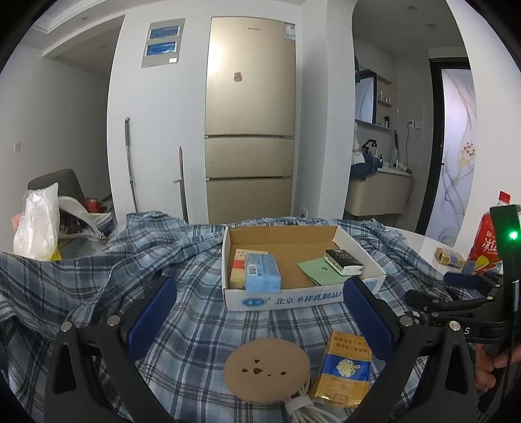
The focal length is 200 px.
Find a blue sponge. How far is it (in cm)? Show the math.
Position in the image: (261, 272)
Edge pixels: (246, 273), (279, 273)
Apparent span = 279 - 246 = 33 px
Real span ≈ 4.1 cm
Distance = focal length · real span / apparent span = 200 · 4.1 / 33 = 24.8 cm
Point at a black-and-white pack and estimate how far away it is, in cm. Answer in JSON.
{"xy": [343, 262], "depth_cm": 31.4}
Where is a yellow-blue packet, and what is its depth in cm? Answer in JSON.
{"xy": [345, 369], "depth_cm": 14.4}
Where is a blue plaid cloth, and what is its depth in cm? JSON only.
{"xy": [195, 260], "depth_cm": 34.3}
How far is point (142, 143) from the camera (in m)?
1.360
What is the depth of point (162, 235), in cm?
38.5
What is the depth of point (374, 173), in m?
1.367
